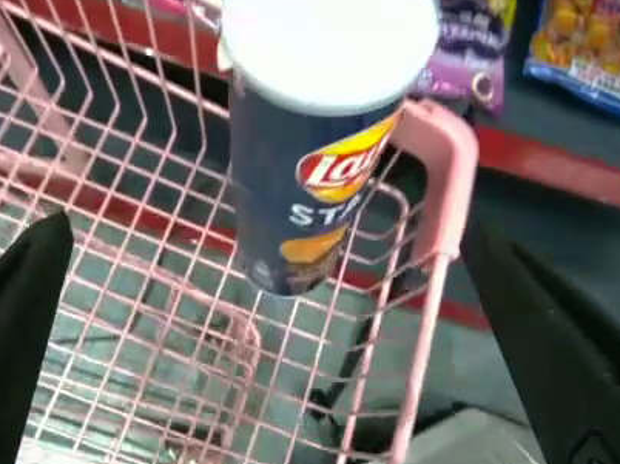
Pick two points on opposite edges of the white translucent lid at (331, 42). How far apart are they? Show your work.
Real size ≈ 6.8 cm
Edges: (222, 42), (435, 42)
Size in the image = 435 − 222 = 213 px
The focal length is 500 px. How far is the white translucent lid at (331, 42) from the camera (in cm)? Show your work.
Depth = focal length × real size ÷ size in the image = 500 × 6.8 ÷ 213 = 16.0 cm
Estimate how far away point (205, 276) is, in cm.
97.7
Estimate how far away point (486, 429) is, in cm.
70.2
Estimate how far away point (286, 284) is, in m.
0.308
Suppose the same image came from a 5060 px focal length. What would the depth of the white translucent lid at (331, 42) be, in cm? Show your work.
Depth = focal length × real size ÷ size in the image = 5060 × 6.8 ÷ 213 = 161.5 cm
